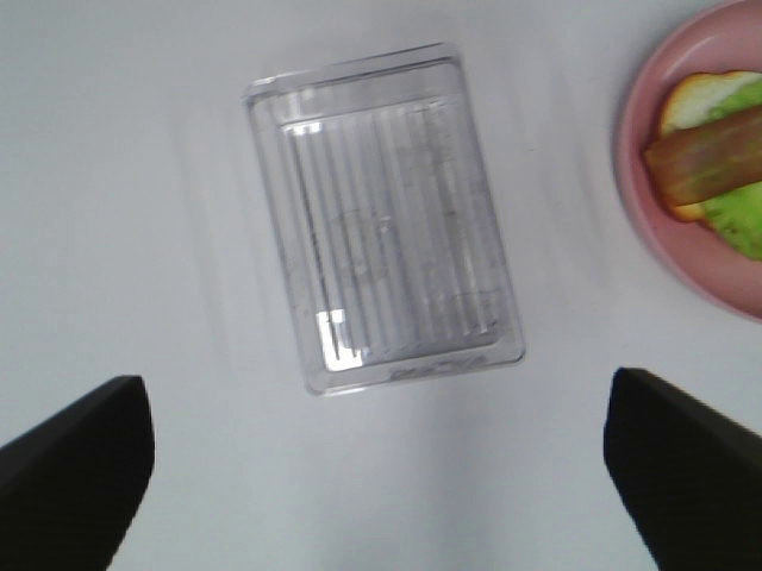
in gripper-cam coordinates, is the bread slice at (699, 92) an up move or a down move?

Shift up, then it points at the bread slice at (699, 92).

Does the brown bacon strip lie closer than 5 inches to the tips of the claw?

No

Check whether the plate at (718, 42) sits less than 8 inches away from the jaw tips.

No

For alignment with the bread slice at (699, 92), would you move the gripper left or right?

Right, judging by the image.

